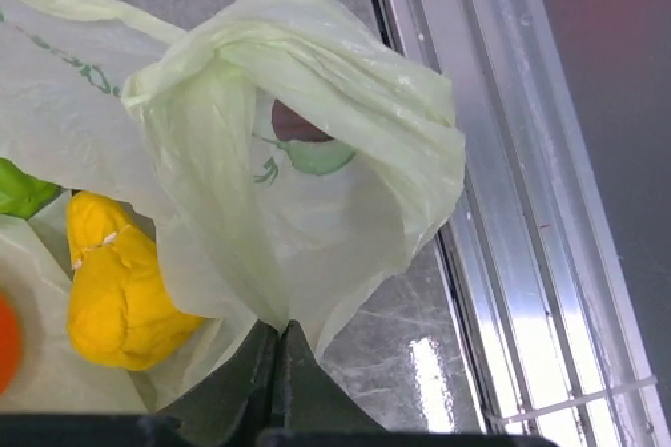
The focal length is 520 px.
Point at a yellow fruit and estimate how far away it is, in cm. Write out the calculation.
Position in the image: (125, 323)
Edges: (66, 221), (157, 362)
Size in the image = sqrt((157 - 66)^2 + (362 - 221)^2) = 168 px
Real size ≈ 8.3 cm
Depth = focal length * real size / size in the image = 520 * 8.3 / 168 = 25.7 cm
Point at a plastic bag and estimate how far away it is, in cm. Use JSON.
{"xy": [21, 64], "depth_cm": 14.6}
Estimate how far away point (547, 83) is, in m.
0.30
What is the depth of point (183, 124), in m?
0.13
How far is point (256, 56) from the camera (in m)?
0.12
